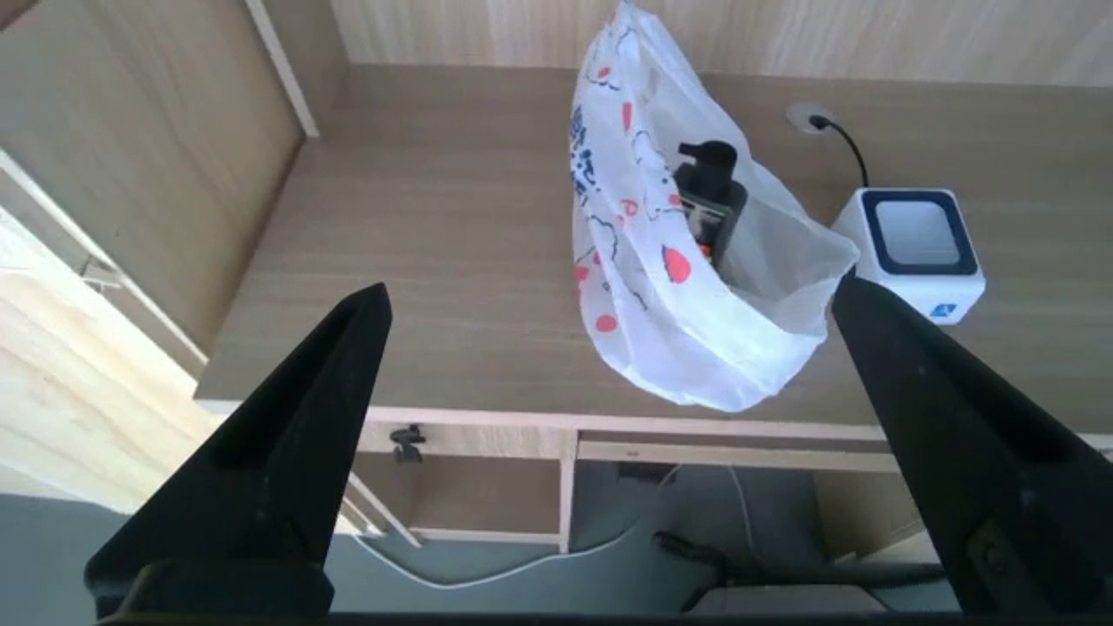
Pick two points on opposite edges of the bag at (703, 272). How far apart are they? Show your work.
Real span ≈ 28.2 cm
Edges: (572, 121), (792, 375)
Span in the image = √((792 - 572)² + (375 - 121)²) = 336 px
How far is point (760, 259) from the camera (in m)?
0.53
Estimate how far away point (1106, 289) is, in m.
0.54
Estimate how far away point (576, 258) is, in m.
0.51
